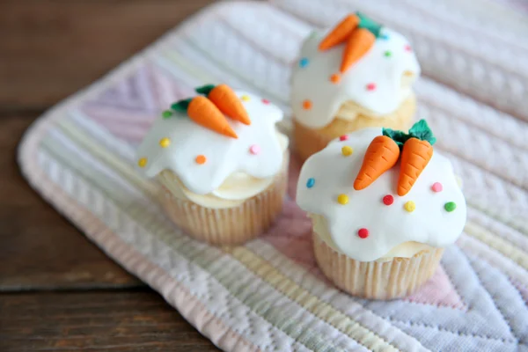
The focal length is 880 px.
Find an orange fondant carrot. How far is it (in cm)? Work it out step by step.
Pixel: (413, 163)
Edge pixels: (399, 195), (421, 140)
Span in the image = √((421 - 399)² + (195 - 140)²) = 59 px
Real span ≈ 2.5 cm
Distance from the camera = focal length · real span / span in the image = 880 · 2.5 / 59 = 37.3 cm
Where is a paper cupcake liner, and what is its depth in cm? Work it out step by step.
Pixel: (376, 272)
Edge pixels: (319, 266), (431, 275)
Span in the image = √((431 - 319)² + (275 - 266)²) = 112 px
Real span ≈ 5.1 cm
Distance from the camera = focal length · real span / span in the image = 880 · 5.1 / 112 = 40.1 cm
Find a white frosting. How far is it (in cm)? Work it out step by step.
Pixel: (372, 204)
Edge pixels: (298, 183), (464, 222)
Span in the image = √((464 - 298)² + (222 - 183)²) = 171 px
Real span ≈ 7.2 cm
Distance from the camera = focal length · real span / span in the image = 880 · 7.2 / 171 = 37.1 cm
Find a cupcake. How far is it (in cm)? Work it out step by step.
Pixel: (381, 210)
Edge pixels: (377, 298), (385, 129)
Span in the image = √((385 - 377)² + (298 - 129)²) = 169 px
Real span ≈ 7.2 cm
Distance from the camera = focal length · real span / span in the image = 880 · 7.2 / 169 = 37.5 cm
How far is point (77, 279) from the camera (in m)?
0.433
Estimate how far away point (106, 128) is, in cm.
50.7
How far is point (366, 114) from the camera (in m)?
0.435
